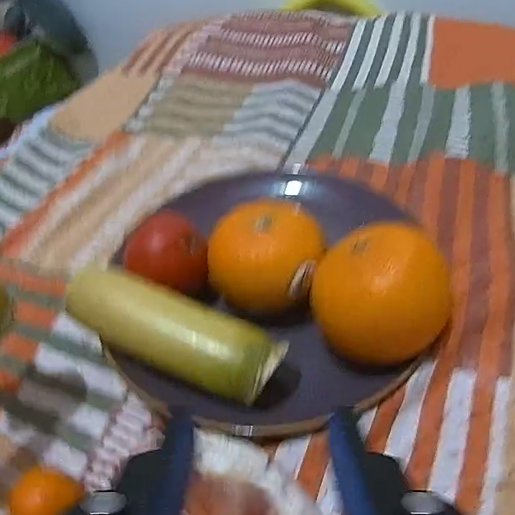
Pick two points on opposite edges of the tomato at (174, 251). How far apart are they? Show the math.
Real size ≈ 4.6 cm
Edge pixels: (129, 234), (207, 264)
Size in pixels = √((207 - 129)² + (264 - 234)²) = 84 px
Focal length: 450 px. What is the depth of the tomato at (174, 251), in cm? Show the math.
Depth = focal length · real size / size in pixels = 450 · 4.6 / 84 = 24.6 cm
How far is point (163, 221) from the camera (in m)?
0.233
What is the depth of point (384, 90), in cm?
38.0
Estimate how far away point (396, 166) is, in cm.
31.7
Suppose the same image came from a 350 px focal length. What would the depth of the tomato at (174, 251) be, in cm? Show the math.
Depth = focal length · real size / size in pixels = 350 · 4.6 / 84 = 19.2 cm
